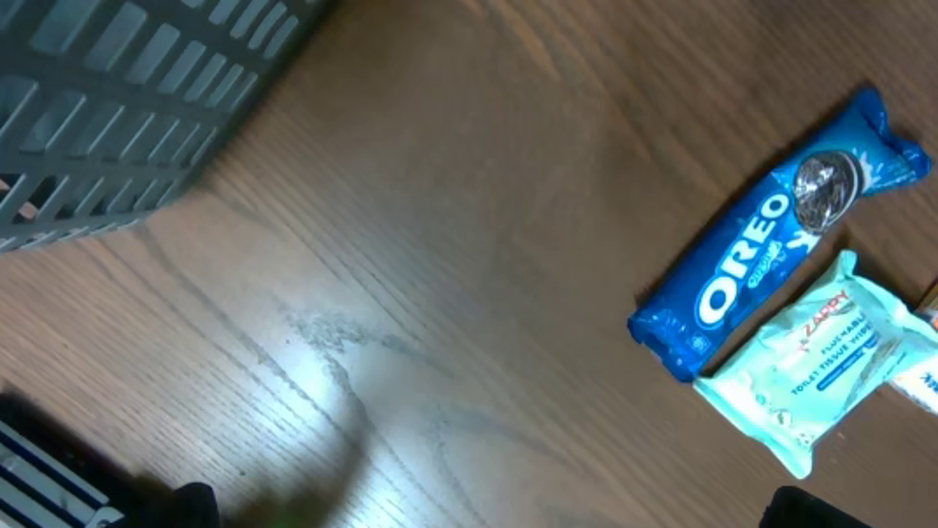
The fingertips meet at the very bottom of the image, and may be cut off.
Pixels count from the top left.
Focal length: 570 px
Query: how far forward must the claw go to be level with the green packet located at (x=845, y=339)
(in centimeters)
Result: 21.4 centimeters or so.
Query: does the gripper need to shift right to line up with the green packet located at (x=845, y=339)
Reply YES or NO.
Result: YES.
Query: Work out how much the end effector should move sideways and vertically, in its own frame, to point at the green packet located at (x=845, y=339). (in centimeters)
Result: You'd move 20.6 centimeters to the right and 8.1 centimeters down.
